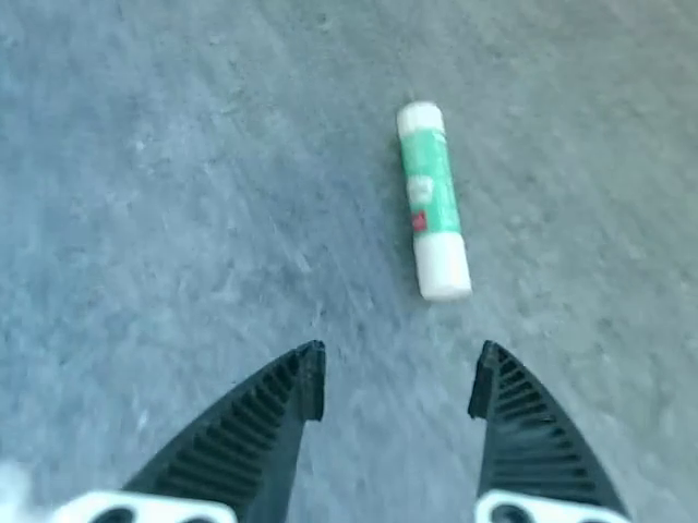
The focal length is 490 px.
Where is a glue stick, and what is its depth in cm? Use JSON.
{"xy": [434, 202], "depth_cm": 20.2}
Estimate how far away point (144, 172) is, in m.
0.220
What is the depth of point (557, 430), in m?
0.097
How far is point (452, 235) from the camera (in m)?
0.197
